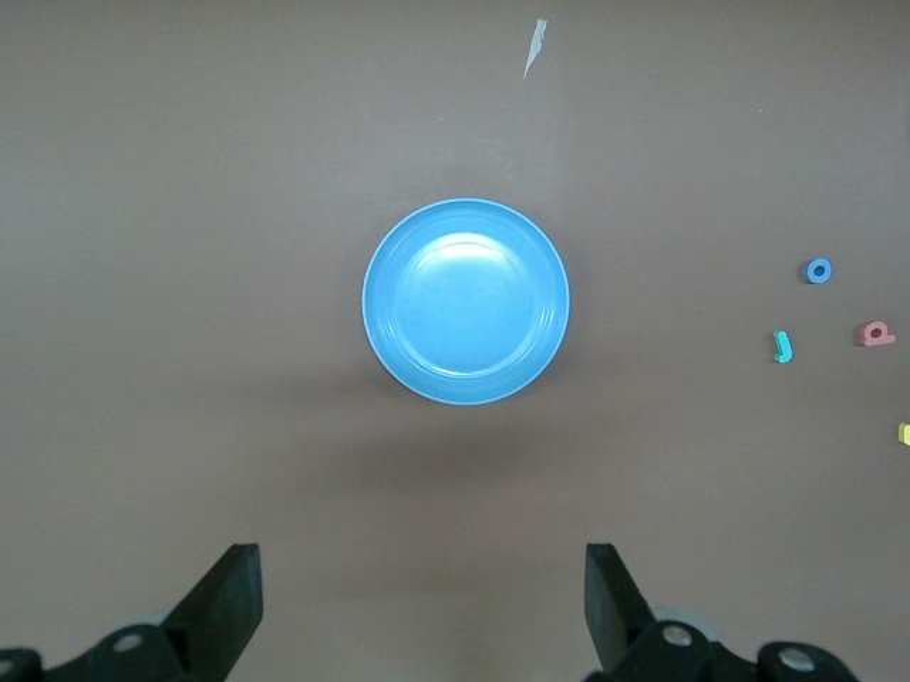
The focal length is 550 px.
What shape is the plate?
The plate is round.
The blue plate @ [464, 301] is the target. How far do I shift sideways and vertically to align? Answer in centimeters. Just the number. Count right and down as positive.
(1.4, -7.3)
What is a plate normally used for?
Serving food
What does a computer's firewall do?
Filters network traffic
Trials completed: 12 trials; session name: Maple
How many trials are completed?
12 trials
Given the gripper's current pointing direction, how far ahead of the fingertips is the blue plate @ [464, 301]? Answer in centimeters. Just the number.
38.5
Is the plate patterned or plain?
Plain, no pattern
